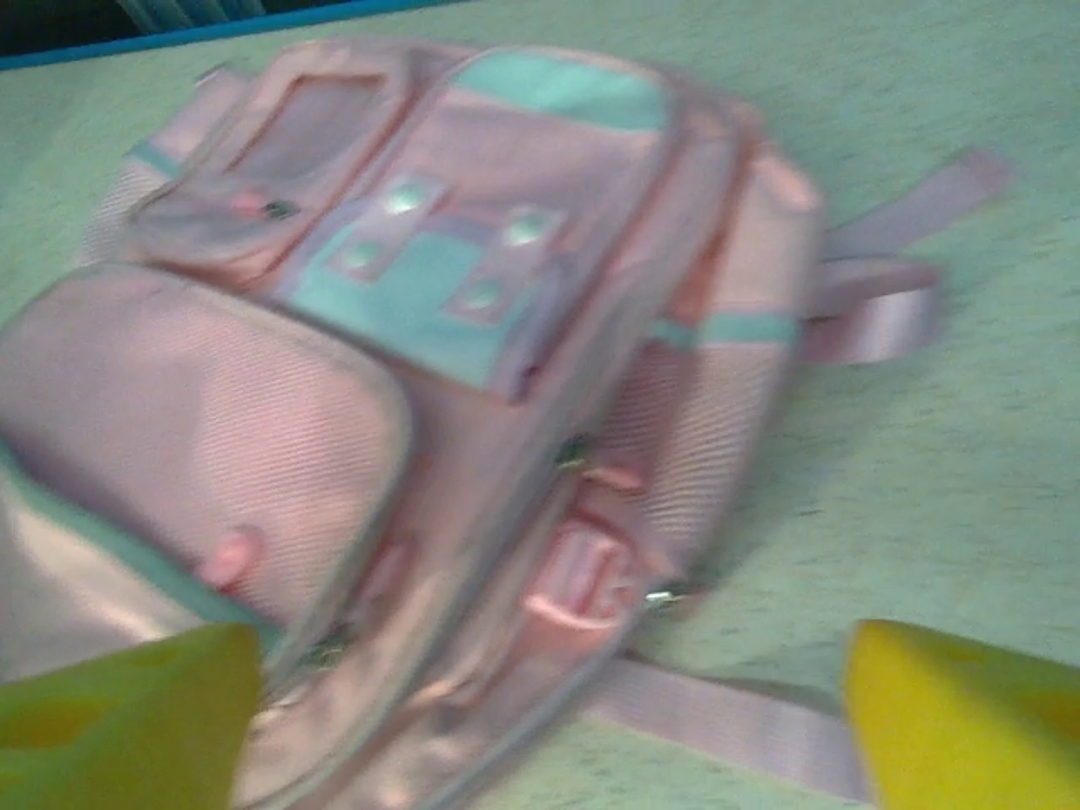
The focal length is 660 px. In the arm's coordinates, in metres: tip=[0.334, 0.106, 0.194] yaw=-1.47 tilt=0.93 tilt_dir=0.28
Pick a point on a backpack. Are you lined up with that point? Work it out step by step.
Backpack: at (399, 380)
Spot straight below the gripper: (663, 704)
Gap right in the image: about -0.074 m
Gap up in the image: about 0.101 m
Image right, in the arm's axes = (cos(yaw), sin(yaw)) = (cos(-1.47), sin(-1.47)) = (0.101, -0.995)
Image up, in the arm's axes = (-sin(yaw), cos(yaw)) = (0.995, 0.101)
Move = gap right * image right + gap up * image up = -0.074 * (0.101, -0.995) + 0.101 * (0.995, 0.101) = (0.093, 0.084) m
New position = tip + move = (0.334, 0.106) + (0.093, 0.084) = (0.427, 0.190) m
Distance to move = sqrt(0.093^2 + 0.084^2) = 0.125 m
Lined up (within 0.02 m)? 0.125 >= 0.02, so no
